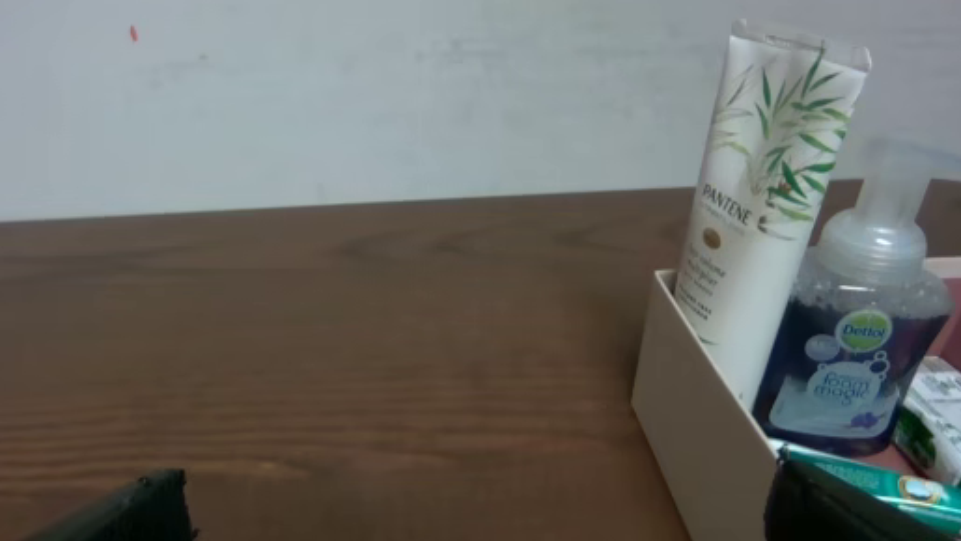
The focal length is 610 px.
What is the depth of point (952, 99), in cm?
63.1
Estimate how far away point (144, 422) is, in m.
0.349
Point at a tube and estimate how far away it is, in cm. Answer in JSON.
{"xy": [792, 81], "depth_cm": 22.3}
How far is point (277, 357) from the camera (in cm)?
40.2
